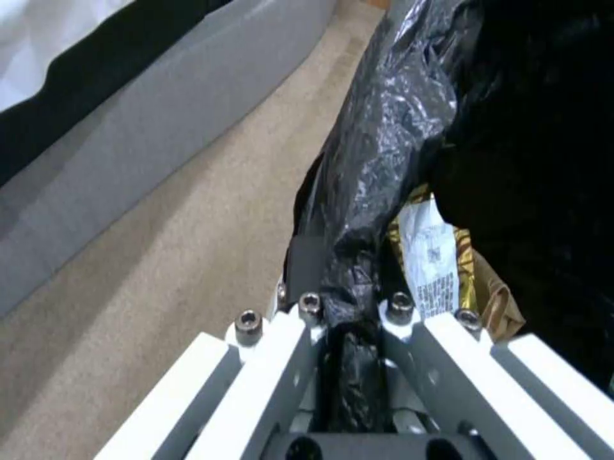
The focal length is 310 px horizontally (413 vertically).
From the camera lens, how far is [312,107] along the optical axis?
2.579ft

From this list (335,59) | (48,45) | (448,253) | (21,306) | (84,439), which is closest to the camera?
(448,253)

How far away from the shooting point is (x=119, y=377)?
43.5cm

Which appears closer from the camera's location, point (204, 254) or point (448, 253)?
point (448, 253)

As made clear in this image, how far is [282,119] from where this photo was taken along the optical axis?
752 mm

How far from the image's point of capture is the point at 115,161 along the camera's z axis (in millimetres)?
499

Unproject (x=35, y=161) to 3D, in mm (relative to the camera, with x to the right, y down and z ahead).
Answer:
(-349, -64, 393)

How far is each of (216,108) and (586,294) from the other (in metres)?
0.624

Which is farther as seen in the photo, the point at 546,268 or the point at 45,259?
the point at 45,259

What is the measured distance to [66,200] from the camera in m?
0.455

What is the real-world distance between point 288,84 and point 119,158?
17.90 inches

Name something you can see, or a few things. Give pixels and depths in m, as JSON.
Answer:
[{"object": "gold-dark snack wrapper", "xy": [441, 255], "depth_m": 0.161}]

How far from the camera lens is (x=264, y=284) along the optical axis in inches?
21.02

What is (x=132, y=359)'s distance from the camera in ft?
1.475

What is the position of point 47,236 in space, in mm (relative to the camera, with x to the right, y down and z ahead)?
(-384, 8, 452)

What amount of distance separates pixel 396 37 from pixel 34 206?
0.506 meters

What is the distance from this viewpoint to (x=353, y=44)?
0.952 meters

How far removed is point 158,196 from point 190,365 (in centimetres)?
58.8
